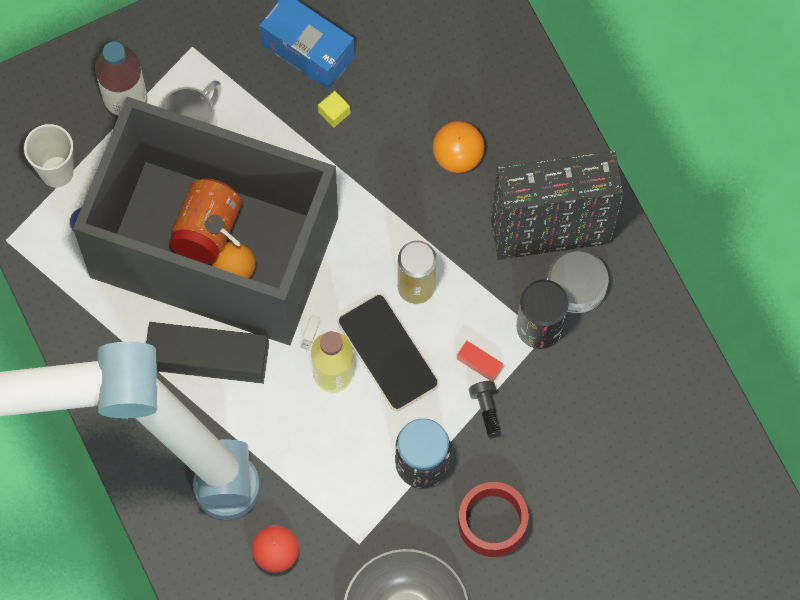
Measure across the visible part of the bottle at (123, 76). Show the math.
Actual span: about 6.0 cm
Edge pixels: (99, 83), (141, 72)
Span in pixels = sqrt((141 - 99)^2 + (83 - 72)^2) = 43 px
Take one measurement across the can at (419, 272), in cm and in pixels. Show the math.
Actual span: about 5.2 cm
Edge pixels: (397, 271), (435, 273)
Span in pixels = sqrt((435 - 397)^2 + (273 - 271)^2) = 38 px
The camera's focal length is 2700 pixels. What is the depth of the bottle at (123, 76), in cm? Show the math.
Distance from the camera = focal length * actual span / span in pixels = 2700 * 6.0 / 43 = 376.7 cm
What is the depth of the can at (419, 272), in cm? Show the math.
Distance from the camera = focal length * actual span / span in pixels = 2700 * 5.2 / 38 = 369.5 cm
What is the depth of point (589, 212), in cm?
367.0
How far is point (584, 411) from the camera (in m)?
3.751
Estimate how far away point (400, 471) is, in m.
3.681
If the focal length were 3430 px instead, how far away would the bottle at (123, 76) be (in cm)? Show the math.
Distance from the camera = focal length * actual span / span in pixels = 3430 * 6.0 / 43 = 478.6 cm
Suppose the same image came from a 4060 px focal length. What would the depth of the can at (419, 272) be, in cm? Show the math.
Distance from the camera = focal length * actual span / span in pixels = 4060 * 5.2 / 38 = 555.6 cm
